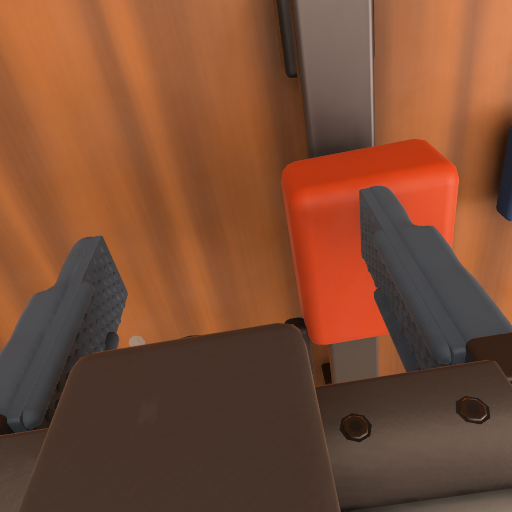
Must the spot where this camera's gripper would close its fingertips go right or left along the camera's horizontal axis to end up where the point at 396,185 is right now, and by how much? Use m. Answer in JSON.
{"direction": "right", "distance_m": 0.062}

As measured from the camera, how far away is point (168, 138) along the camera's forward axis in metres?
0.251

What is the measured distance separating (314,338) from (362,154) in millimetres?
91

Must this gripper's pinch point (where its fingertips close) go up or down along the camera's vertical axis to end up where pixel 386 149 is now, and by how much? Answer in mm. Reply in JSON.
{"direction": "up", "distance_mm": 42}

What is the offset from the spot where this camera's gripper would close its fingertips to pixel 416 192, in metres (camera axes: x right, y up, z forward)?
(0.070, 0.021, 0.010)

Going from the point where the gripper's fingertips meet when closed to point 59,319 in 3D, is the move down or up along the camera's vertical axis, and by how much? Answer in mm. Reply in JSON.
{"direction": "down", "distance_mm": 22}

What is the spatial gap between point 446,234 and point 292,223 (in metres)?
0.066

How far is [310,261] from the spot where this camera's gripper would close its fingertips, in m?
0.041

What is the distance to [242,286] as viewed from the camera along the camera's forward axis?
317 mm

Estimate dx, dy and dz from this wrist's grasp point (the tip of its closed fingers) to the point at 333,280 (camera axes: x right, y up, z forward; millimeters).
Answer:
(42, -15, 33)

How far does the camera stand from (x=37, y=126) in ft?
0.797

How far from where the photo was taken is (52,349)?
10.8cm

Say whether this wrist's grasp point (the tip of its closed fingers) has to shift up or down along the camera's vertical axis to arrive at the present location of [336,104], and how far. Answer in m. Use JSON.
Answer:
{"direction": "up", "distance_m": 0.069}

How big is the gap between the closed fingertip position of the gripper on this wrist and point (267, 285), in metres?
0.163

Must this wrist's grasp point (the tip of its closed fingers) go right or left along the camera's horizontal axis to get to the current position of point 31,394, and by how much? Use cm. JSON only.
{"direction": "left", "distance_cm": 4.3}

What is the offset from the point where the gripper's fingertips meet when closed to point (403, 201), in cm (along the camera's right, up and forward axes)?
(6.6, 1.7, 1.2)

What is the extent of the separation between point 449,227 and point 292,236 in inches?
2.59

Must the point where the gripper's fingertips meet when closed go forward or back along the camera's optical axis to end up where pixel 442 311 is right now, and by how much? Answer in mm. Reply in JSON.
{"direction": "back", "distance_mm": 63}

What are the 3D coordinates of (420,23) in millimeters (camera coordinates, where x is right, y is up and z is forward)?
(86, 122, 225)

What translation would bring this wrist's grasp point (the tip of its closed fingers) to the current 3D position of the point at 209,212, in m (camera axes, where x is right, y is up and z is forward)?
(-0.023, 0.024, 0.123)
